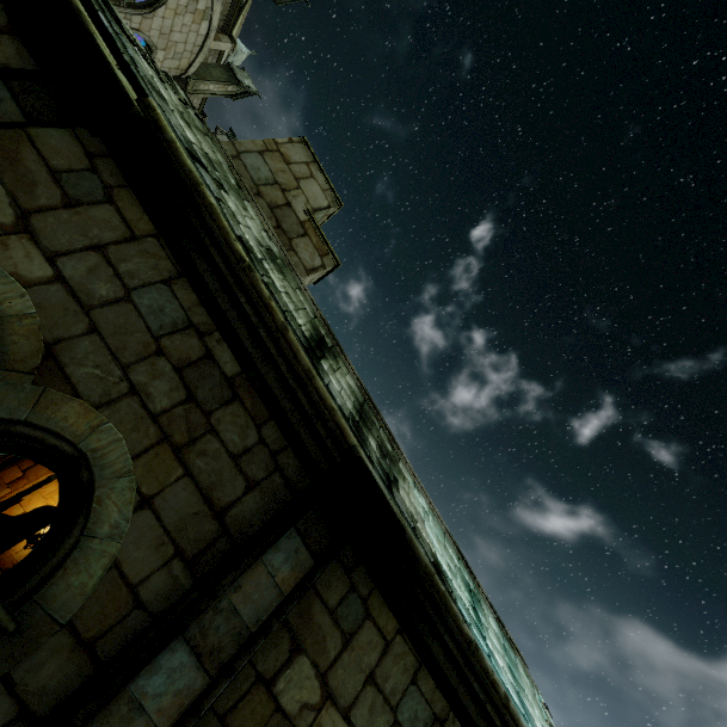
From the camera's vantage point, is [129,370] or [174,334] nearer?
[129,370]

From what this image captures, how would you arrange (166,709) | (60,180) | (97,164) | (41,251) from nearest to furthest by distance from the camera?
(166,709), (41,251), (60,180), (97,164)

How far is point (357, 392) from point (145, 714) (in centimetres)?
357

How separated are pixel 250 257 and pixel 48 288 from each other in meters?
1.72

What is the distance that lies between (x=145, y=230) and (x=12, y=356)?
1.24 m

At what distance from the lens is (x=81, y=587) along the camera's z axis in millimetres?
2105

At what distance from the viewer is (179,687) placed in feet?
7.04

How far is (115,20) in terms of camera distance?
3.74m

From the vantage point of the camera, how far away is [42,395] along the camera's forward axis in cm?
223

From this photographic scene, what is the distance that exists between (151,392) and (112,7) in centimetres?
407

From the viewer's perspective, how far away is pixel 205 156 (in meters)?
4.34

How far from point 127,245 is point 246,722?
130 inches

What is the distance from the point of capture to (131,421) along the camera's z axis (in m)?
2.48

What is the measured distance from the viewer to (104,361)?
8.13 ft

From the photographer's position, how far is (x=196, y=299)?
2.98m

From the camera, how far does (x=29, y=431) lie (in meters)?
2.13

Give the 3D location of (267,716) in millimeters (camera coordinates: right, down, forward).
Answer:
(-627, 2298, 2493)

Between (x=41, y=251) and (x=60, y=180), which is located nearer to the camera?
(x=41, y=251)

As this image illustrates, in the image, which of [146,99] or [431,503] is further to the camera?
[431,503]

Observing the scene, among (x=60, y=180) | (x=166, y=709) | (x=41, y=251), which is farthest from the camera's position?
(x=60, y=180)

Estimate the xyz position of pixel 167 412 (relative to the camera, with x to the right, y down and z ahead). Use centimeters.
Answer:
(-136, 34, 263)

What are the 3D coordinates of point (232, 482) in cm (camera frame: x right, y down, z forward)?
(-96, 86, 276)

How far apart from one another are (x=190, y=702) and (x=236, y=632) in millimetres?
379
